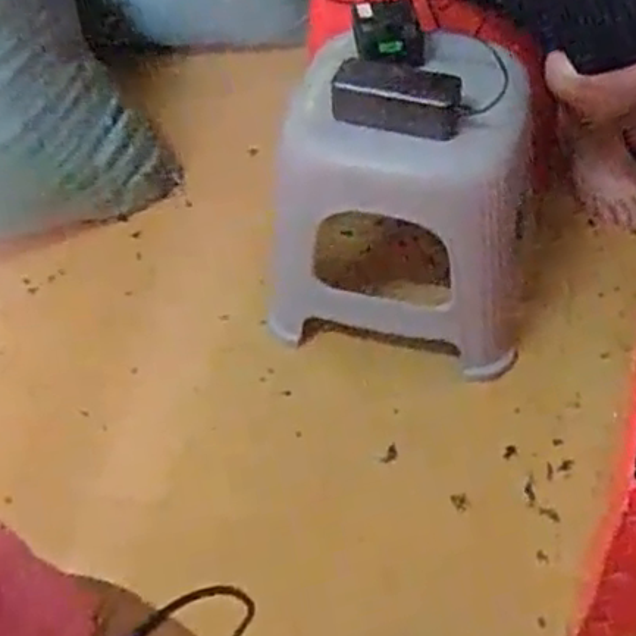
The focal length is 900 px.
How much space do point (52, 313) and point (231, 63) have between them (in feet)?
2.067

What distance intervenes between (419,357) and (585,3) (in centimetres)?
55.2

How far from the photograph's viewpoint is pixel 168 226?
1314mm

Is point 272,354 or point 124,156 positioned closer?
point 272,354

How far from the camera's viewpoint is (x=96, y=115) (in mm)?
1277

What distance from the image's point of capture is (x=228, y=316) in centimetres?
121.6

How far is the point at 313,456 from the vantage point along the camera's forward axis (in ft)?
3.557

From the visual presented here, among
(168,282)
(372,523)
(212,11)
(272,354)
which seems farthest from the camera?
(212,11)

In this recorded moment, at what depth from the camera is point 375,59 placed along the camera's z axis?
1.007 meters

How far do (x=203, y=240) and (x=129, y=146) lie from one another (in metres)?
0.184

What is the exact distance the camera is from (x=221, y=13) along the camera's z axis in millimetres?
1569

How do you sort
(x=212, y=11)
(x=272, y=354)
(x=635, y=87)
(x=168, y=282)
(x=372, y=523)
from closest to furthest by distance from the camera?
(x=635, y=87) → (x=372, y=523) → (x=272, y=354) → (x=168, y=282) → (x=212, y=11)

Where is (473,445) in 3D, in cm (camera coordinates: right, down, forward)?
(18.2, 14.6, 106.6)

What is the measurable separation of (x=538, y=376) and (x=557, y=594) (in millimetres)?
261

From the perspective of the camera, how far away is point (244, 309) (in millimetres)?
1203

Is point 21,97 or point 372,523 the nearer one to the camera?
point 372,523

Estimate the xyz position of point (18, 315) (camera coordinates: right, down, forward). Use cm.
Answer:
(-41.1, -0.9, 130.5)

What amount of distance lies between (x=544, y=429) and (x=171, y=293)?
0.532 meters

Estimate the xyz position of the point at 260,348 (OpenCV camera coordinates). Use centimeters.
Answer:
(-7.0, 3.6, 116.1)

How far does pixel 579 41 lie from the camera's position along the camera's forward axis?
1.226 meters

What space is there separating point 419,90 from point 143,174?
0.538 m

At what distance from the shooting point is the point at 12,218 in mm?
1297
